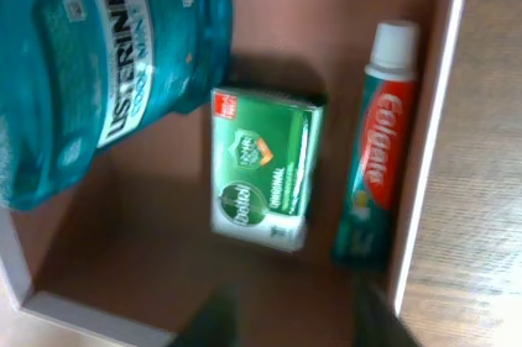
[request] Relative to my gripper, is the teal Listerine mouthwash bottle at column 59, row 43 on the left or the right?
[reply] left
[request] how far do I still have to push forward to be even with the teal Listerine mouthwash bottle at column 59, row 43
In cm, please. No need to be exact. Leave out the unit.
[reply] 4
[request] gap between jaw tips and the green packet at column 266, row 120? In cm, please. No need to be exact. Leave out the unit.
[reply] 12
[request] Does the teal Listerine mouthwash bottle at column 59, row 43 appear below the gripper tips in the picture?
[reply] no
